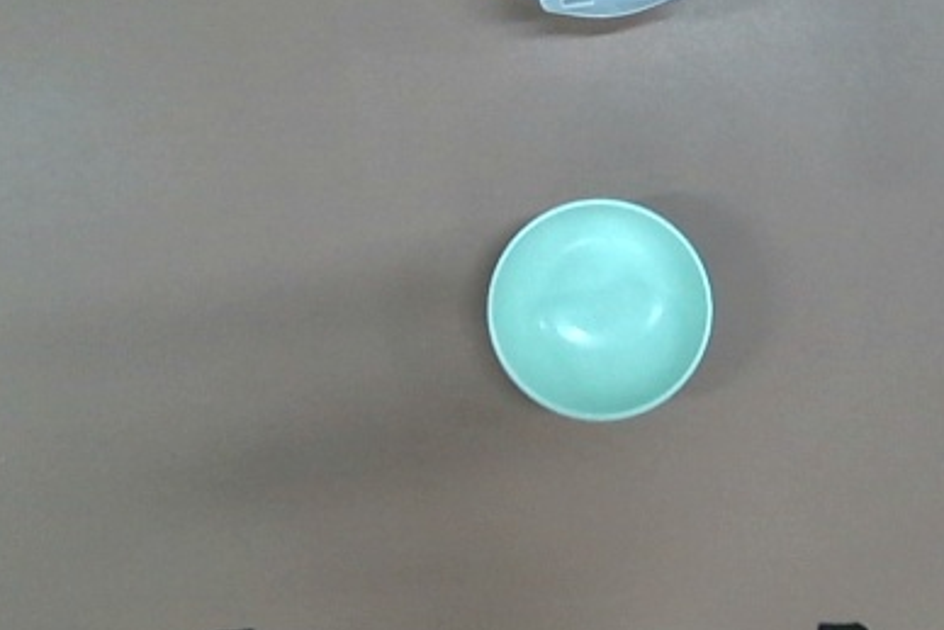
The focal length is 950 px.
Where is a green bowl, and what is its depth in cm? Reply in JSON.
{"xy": [599, 295], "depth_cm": 61.0}
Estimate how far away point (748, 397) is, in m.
0.62
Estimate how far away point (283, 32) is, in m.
0.58
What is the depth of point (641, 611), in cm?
65.2
